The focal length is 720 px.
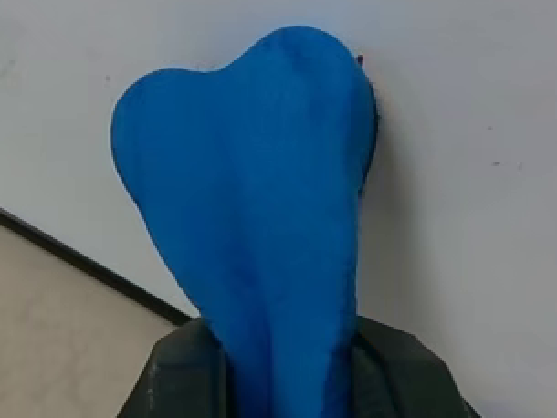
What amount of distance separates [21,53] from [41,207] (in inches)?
1.28

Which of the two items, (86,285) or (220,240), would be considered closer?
(220,240)

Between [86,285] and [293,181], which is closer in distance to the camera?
[293,181]

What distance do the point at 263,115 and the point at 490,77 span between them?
2.8 cm

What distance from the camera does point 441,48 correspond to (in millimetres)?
93

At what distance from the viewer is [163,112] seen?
9.7 cm

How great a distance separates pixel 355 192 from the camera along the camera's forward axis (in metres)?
0.09

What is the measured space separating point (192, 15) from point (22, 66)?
0.04 m

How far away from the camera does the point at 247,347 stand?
81 mm

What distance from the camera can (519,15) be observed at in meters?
0.09

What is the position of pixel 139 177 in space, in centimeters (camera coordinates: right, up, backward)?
(-1.9, 0.4, -9.6)

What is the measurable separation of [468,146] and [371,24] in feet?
0.07

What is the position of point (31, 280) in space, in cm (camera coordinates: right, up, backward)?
(-5.2, -1.5, -14.7)

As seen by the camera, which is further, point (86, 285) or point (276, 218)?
point (86, 285)

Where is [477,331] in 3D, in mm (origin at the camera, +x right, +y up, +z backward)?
(29, -18, -110)

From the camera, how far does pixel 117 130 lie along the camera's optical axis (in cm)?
10.1

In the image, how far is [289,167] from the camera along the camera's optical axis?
87 mm

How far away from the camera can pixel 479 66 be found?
0.09 m

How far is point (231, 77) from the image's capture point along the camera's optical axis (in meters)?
0.10

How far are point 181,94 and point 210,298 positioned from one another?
0.03 meters
